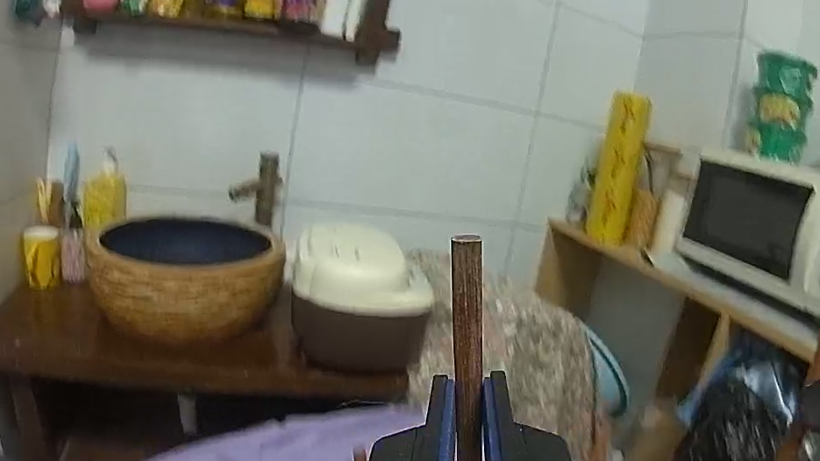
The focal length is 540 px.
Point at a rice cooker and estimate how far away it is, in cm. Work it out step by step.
Position in the image: (362, 307)
Opposite edges: (292, 297), (432, 297)
Apparent span = 432 - 292 = 140 px
Physical span: about 22.2 cm
Distance from the camera = focal length * physical span / apparent span = 540 * 22.2 / 140 = 85.6 cm
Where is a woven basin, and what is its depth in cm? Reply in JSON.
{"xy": [167, 279], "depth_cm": 71.7}
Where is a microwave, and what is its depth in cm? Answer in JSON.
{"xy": [791, 231], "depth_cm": 85.5}
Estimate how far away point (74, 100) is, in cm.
91.4
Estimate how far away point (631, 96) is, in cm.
119.3
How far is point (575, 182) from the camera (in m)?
1.450
